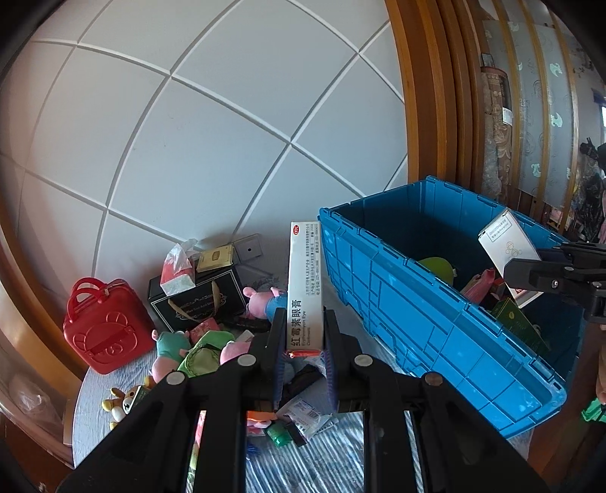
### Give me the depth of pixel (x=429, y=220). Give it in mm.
664 mm.

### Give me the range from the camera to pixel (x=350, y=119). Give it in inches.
26.3 in.

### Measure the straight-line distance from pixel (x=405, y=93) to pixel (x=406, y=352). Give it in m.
0.797 m.

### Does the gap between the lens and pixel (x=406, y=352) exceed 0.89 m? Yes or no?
No.

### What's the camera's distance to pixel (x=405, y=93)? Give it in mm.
605 mm.

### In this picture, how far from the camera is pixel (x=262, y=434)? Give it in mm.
372 mm.

